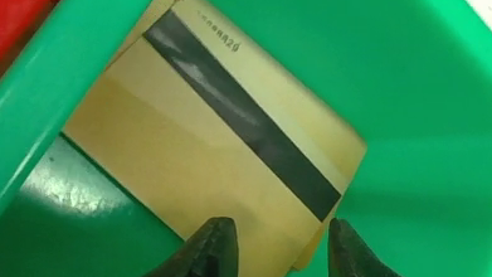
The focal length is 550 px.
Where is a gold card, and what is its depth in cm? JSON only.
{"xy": [198, 122], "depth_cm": 16.8}
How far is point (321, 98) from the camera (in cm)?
19.3
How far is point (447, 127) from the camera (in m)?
0.169
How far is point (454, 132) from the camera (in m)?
0.169
